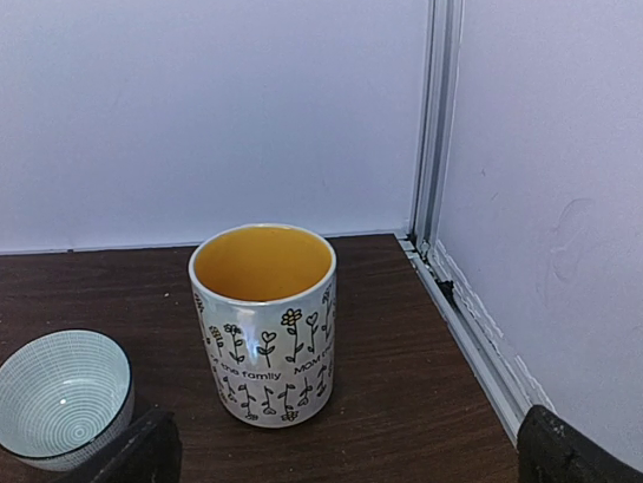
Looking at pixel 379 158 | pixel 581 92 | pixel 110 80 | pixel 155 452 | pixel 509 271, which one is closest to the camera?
pixel 155 452

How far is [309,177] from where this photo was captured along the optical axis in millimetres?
487

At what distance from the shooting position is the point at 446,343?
335 mm

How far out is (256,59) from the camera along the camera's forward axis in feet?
1.341

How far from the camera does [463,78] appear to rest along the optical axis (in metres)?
0.402

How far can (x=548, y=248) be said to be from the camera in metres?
0.298

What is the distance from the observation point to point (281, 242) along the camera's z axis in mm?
271

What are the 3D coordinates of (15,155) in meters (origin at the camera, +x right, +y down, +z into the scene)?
(-0.403, -0.107, 0.411)

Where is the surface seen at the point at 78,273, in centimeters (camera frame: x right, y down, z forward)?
(-29.2, 4.1, 42.0)

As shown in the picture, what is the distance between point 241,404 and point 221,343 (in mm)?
56

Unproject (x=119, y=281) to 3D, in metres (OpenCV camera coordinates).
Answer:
(-0.227, 0.047, 0.410)

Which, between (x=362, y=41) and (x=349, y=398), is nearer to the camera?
(x=349, y=398)

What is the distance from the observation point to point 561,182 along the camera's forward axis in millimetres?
274

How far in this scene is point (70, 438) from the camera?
0.734 ft

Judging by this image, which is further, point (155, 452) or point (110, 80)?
point (110, 80)

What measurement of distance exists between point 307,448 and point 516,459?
14.6 centimetres

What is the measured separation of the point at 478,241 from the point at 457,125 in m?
0.136

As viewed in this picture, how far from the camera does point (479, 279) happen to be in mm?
415

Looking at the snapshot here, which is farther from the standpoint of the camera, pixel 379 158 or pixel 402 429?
pixel 379 158

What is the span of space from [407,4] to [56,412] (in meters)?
0.520

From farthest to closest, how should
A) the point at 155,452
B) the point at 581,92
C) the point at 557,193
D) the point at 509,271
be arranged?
the point at 509,271
the point at 557,193
the point at 581,92
the point at 155,452

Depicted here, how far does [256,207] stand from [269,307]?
30.8cm

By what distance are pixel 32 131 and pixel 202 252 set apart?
36.2 centimetres
